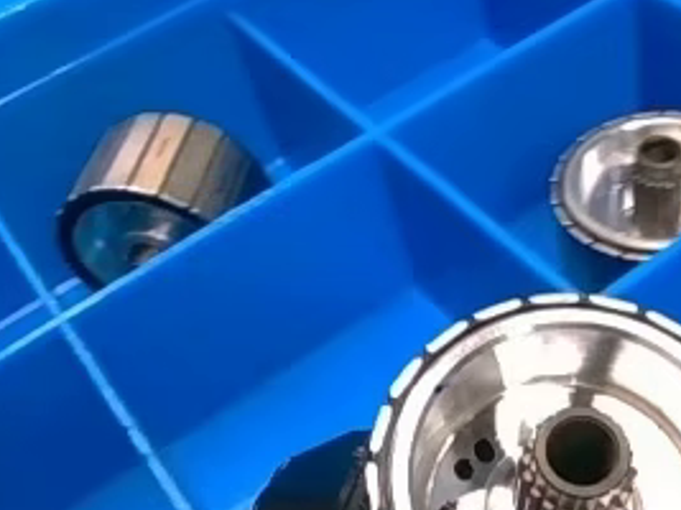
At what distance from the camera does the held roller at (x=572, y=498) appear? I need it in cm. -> ~7.8 centimeters
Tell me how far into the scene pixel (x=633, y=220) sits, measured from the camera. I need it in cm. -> ~15.9 centimeters
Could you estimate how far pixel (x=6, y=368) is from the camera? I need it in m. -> ~0.143 meters
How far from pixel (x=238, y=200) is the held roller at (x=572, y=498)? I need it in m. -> ~0.105 meters
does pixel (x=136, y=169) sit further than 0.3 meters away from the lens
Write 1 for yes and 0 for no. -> 0
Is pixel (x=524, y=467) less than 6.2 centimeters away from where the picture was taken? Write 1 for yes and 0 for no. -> 0
